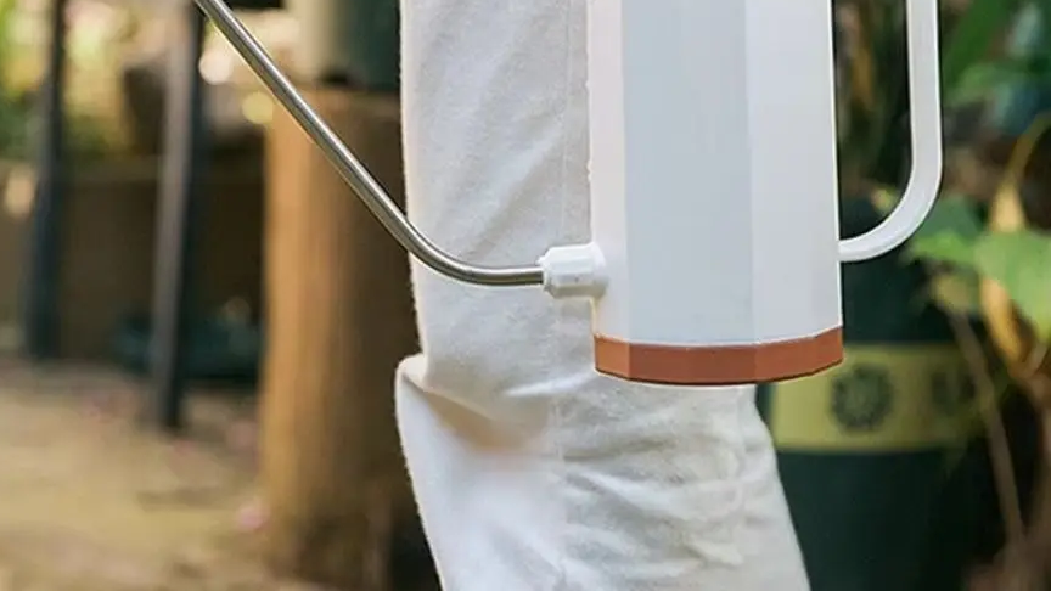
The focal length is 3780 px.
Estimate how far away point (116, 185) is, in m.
3.564
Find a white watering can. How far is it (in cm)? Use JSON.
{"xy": [686, 101], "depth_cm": 149.5}
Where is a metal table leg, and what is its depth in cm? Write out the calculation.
Position in the image: (176, 219)
Edge pixels: (166, 427), (191, 4)
Size in pixels = sqrt((191 - 166)**2 + (427 - 4)**2) = 424 px
True size ~ 35.9 cm
Distance from the camera = focal length * true size / size in pixels = 3780 * 35.9 / 424 = 320.1 cm
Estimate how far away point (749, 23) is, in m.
1.497
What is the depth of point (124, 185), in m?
3.571
